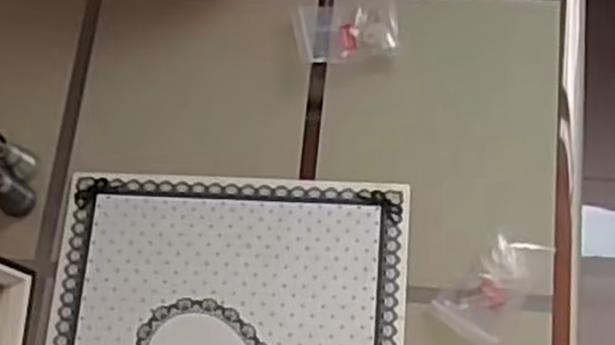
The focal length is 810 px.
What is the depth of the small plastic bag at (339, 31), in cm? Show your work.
Edges: (295, 35), (398, 34)
Real size ≈ 9.4 cm
Apparent size = √((398 − 295)² + (35 − 34)²) = 103 px
Distance = focal length × real size / apparent size = 810 × 9.4 / 103 = 73.9 cm
